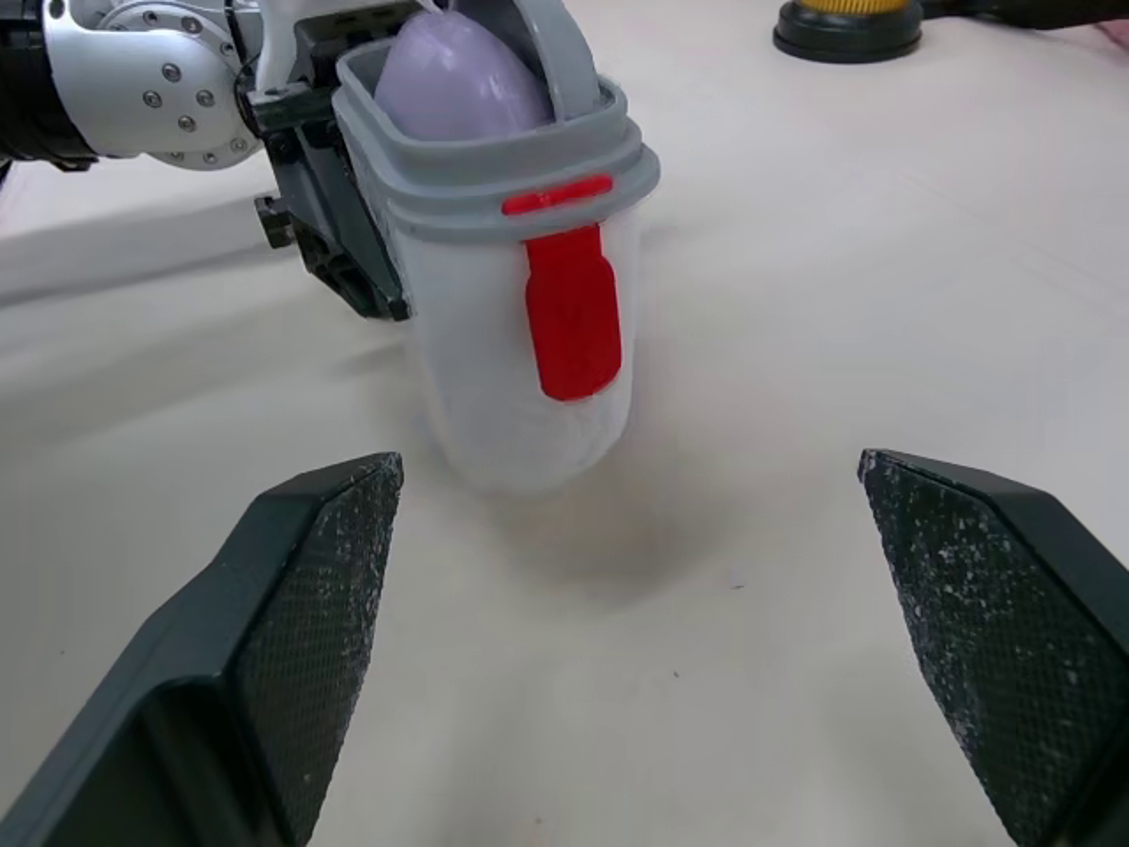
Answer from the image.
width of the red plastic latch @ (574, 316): 14 millimetres.
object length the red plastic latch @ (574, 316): 26 millimetres.
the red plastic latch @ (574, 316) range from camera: 105 millimetres.
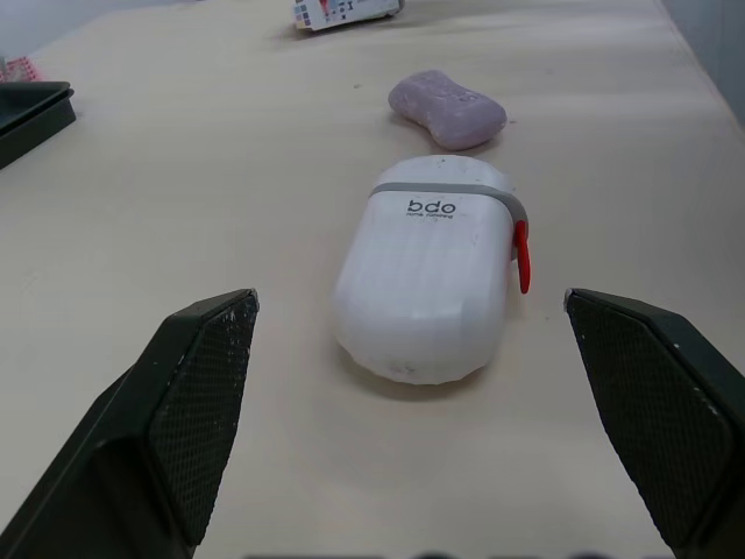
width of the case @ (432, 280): 61 millimetres.
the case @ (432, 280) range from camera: 151 millimetres.
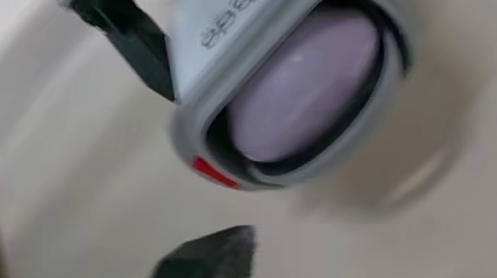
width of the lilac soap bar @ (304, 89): 23 millimetres.
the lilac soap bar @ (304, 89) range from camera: 135 millimetres.
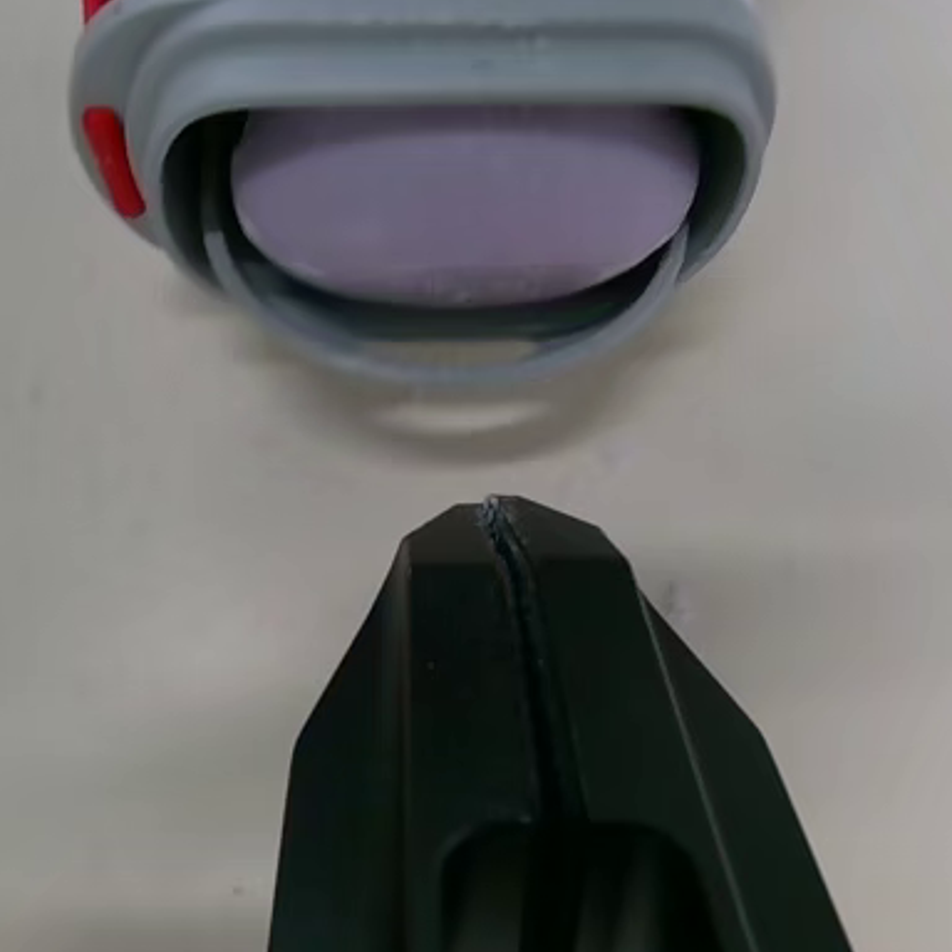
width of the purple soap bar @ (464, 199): 18 millimetres.
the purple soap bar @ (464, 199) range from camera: 84 millimetres.
